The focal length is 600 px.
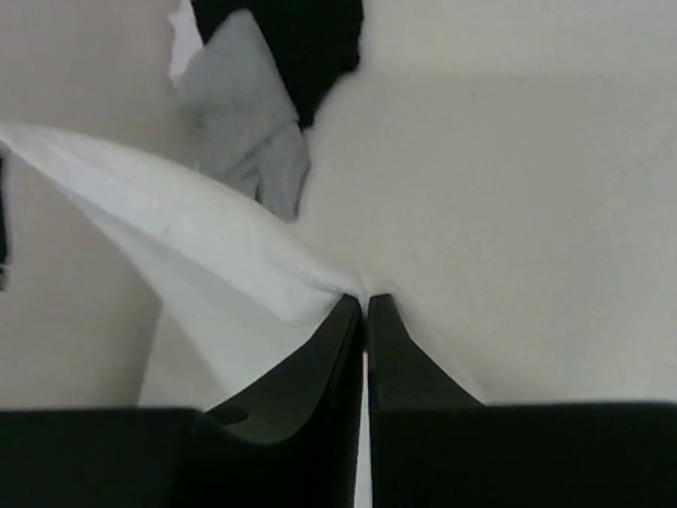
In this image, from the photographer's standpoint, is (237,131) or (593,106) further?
(237,131)

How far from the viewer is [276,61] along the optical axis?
2.137 ft

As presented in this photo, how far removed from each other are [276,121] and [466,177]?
237 millimetres

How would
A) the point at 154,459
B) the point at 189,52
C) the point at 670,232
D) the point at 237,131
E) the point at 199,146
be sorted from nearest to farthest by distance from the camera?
the point at 154,459 < the point at 670,232 < the point at 237,131 < the point at 189,52 < the point at 199,146

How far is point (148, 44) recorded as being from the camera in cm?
81.3

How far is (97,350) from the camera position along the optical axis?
2.715 ft

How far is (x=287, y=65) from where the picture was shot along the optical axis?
64.7 cm

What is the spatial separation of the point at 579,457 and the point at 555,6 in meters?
0.512

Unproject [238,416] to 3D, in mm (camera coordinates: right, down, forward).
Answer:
(-12, 20, 76)

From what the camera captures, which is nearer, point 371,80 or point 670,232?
point 670,232

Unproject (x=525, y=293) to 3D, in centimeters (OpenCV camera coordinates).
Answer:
(14.3, 3.0, 44.3)

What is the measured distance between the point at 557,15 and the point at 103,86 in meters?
0.577

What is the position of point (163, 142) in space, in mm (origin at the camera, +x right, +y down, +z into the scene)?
(-244, -158, 849)

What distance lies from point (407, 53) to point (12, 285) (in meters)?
0.541

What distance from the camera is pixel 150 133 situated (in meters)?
0.833

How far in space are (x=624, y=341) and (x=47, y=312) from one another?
678 millimetres

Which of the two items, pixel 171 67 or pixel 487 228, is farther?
pixel 171 67

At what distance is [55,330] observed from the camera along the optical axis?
78.4cm

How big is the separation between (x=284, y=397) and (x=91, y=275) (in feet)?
2.590

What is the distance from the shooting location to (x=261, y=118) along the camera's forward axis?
65.2 centimetres

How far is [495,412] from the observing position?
0.110 feet

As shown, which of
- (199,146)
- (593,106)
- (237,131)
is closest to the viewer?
(593,106)

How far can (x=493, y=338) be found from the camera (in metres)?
0.455
